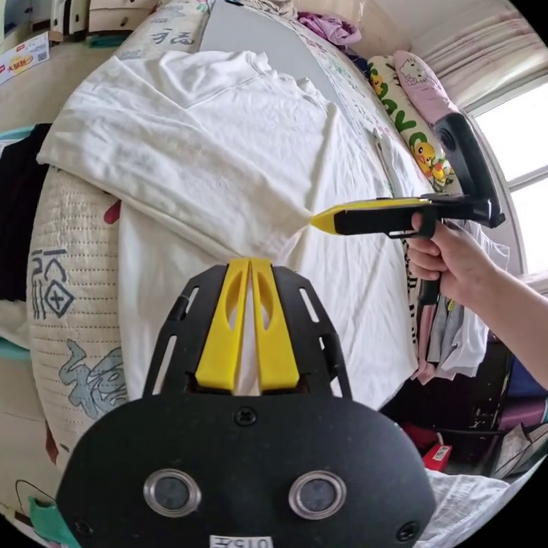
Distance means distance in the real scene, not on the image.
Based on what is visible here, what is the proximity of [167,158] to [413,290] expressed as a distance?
0.48 metres

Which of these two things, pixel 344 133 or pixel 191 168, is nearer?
pixel 191 168

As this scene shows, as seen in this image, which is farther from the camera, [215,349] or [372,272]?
[372,272]

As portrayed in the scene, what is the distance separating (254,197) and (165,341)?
6.02 inches

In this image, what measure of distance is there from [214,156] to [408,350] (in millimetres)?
432

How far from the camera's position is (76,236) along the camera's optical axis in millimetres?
109

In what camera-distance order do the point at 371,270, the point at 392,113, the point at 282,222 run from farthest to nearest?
the point at 392,113
the point at 371,270
the point at 282,222

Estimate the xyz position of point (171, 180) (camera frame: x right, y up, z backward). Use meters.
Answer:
(-0.085, 0.078, -0.146)

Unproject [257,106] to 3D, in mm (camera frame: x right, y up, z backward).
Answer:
(-16, 229, -224)

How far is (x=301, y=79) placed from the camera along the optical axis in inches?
12.56

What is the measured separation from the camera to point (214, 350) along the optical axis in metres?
0.07

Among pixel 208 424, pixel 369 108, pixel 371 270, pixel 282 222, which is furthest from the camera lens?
pixel 369 108

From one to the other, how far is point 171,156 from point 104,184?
0.06 metres

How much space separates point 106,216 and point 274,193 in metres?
0.15

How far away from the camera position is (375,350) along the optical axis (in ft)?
0.85

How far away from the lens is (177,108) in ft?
0.51

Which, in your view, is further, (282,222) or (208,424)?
(282,222)

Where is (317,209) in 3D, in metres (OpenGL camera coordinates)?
(0.052, 0.074, -0.233)

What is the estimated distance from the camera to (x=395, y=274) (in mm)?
322

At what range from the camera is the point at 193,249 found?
0.15m

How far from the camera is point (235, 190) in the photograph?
0.580ft

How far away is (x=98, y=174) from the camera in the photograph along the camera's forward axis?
0.376 feet

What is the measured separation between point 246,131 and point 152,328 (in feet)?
0.74
